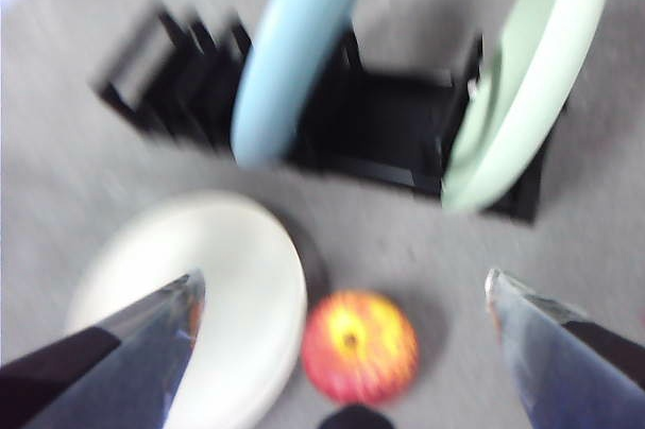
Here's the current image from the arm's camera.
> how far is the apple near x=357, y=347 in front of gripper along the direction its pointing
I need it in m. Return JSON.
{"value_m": 0.116}
